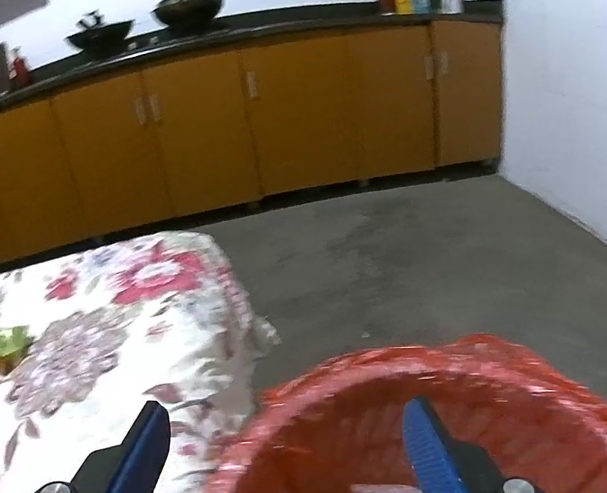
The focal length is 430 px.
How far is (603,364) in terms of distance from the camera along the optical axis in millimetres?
853

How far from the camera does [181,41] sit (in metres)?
1.469

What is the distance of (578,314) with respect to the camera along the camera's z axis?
1.031 metres

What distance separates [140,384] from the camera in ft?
1.009

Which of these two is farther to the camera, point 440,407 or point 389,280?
point 389,280

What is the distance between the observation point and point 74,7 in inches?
66.34

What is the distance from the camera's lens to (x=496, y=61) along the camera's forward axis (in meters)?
1.697

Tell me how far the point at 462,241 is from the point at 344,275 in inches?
17.92

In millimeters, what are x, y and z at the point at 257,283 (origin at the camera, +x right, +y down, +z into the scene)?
(-147, 117, 1366)

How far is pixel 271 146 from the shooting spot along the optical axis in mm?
1700

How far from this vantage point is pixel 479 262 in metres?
1.320

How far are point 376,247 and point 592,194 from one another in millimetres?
878

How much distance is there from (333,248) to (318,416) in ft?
4.059

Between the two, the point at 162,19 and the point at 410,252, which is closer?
the point at 410,252

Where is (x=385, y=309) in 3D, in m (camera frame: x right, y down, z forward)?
(0.227, 0.171, 1.169)

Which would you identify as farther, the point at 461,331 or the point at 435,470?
the point at 461,331

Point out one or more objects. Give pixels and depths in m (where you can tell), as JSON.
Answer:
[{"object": "red-lined wicker basket", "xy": [261, 471], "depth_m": 0.238}, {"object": "dark countertop", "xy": [261, 26]}]

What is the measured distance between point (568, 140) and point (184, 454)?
5.671 feet
